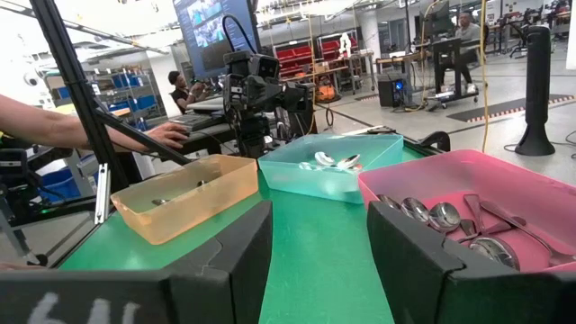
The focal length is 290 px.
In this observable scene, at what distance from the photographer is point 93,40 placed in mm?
4296

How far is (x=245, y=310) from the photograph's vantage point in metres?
0.07

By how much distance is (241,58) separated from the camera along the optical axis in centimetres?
63.3

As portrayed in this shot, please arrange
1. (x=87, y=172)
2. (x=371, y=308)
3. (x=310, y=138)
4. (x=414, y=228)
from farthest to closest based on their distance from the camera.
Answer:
(x=87, y=172)
(x=310, y=138)
(x=371, y=308)
(x=414, y=228)

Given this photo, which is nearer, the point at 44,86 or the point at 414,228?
the point at 414,228

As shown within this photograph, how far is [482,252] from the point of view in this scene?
0.29m

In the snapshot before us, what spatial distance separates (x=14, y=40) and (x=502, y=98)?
5.83m

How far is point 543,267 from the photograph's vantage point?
282 mm

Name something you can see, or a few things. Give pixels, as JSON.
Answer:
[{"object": "yellow tray", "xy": [194, 188]}]

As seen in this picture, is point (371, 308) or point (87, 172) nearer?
point (371, 308)

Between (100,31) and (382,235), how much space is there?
215.50 inches

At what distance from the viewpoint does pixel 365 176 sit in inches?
17.67

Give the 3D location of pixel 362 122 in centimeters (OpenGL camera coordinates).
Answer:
(91.3, 52.7, -376.0)

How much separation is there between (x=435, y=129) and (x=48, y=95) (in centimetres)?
466.9

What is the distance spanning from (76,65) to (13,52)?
396.3cm

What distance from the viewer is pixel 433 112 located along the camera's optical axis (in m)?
3.63

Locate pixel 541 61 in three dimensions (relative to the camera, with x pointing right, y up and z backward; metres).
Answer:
(1.882, 0.769, -2.171)

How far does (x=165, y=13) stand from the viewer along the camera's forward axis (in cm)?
446.4
